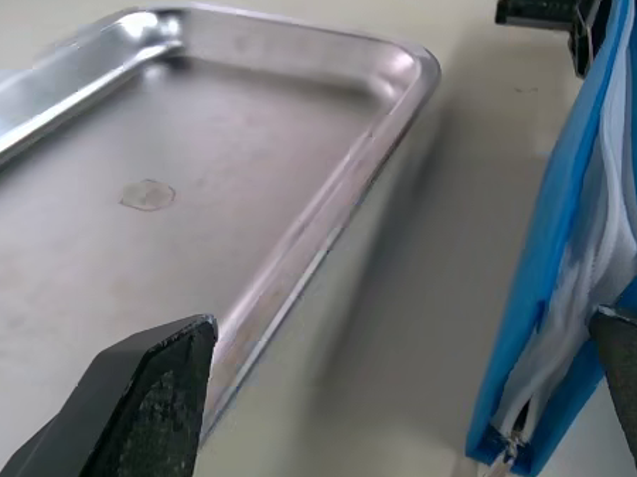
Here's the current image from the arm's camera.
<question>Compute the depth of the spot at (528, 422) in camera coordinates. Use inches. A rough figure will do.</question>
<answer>5 inches</answer>
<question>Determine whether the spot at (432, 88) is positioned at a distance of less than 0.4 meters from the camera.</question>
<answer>yes</answer>
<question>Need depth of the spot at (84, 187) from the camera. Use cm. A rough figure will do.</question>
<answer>28 centimeters</answer>
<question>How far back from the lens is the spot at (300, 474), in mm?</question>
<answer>156 millimeters</answer>
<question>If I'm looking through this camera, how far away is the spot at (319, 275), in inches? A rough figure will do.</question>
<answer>8 inches</answer>
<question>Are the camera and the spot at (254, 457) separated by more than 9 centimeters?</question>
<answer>yes</answer>
